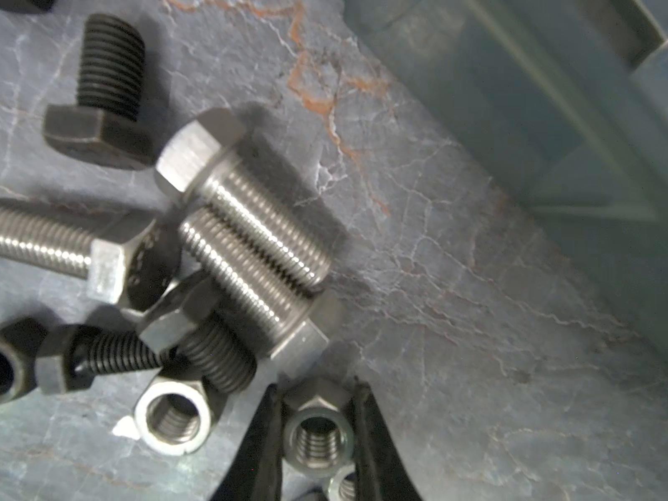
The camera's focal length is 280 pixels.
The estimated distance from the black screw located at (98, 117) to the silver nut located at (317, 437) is 4.1 inches.
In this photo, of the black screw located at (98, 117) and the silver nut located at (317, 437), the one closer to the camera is the black screw.
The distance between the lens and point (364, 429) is 3.0 inches.
